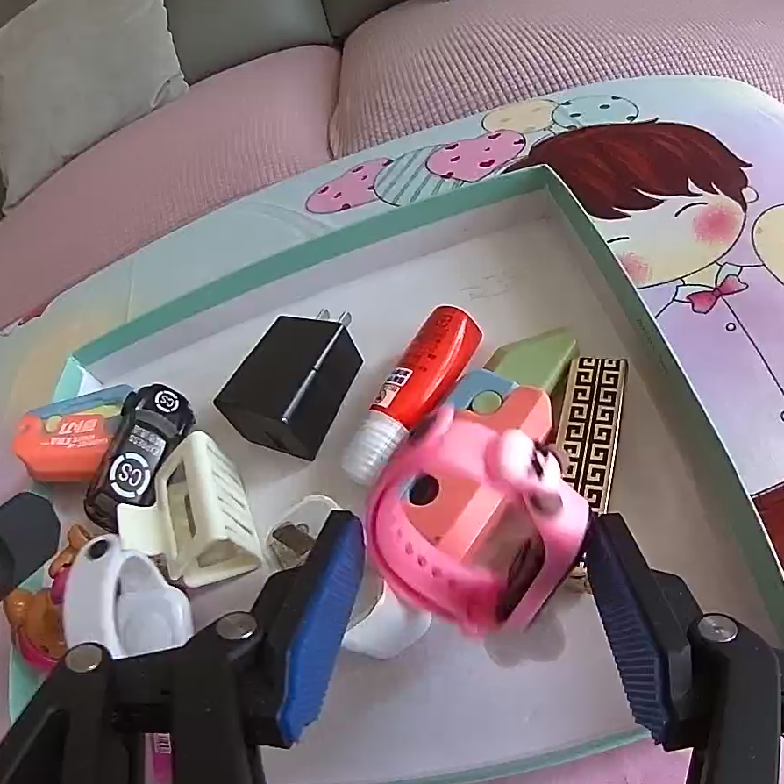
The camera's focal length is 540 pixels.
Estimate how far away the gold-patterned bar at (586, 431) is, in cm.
17.1
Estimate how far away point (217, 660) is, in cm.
6.6
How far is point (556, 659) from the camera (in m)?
0.145
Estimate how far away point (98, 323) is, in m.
0.316
